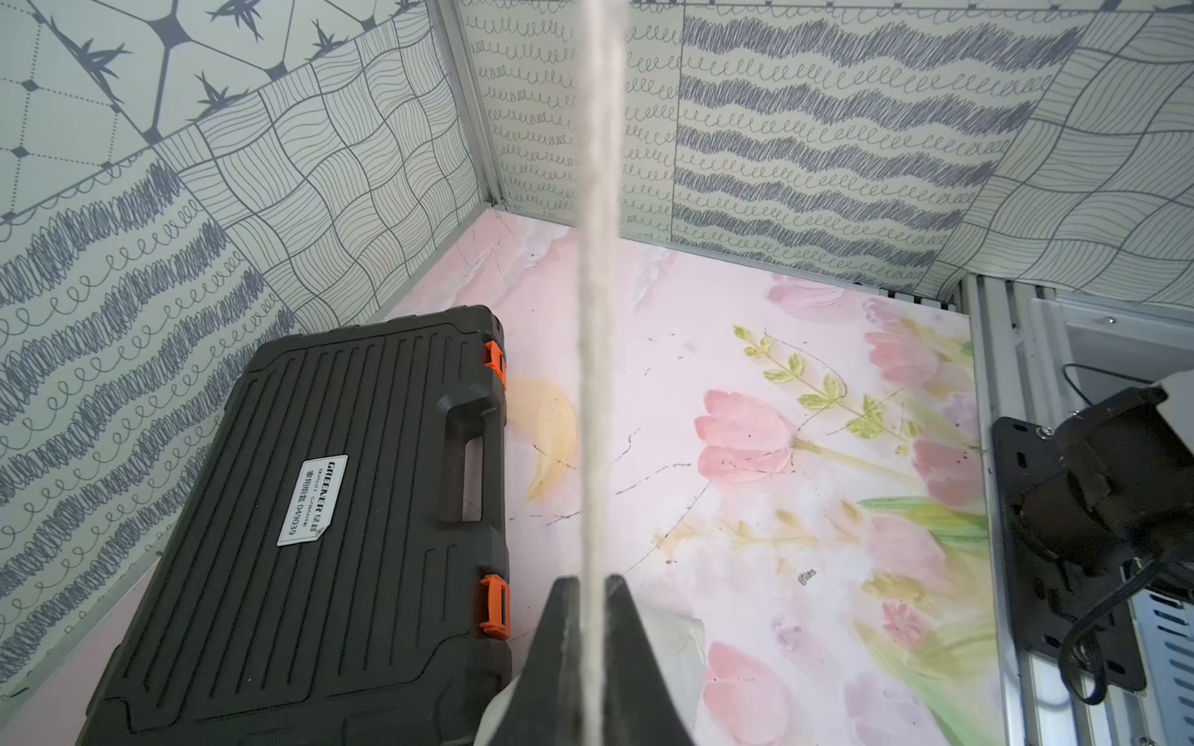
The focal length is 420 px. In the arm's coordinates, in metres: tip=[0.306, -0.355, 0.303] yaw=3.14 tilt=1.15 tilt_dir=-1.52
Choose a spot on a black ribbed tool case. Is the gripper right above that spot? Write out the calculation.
Black ribbed tool case: at (321, 638)
Where the gripper would land: (642, 687)
Error right in the picture: about -0.218 m
Error up in the picture: about 0.024 m
Picture right, in the arm's axes = (cos(yaw), sin(yaw)) = (cos(3.14), sin(3.14)) = (-1.000, 0.002)
Picture up, in the arm's axes = (-sin(yaw), cos(yaw)) = (-0.002, -1.000)
Move = error right * picture right + error up * picture up = -0.218 * (-1.000, 0.002) + 0.024 * (-0.002, -1.000) = (0.218, -0.024) m
Target = tip + move = (0.306, -0.355) + (0.218, -0.024) = (0.524, -0.379) m
Length of the move = sqrt(0.218^2 + (-0.024)^2) = 0.219 m
Lined up (within 0.02 m)? 0.219 >= 0.02, so no
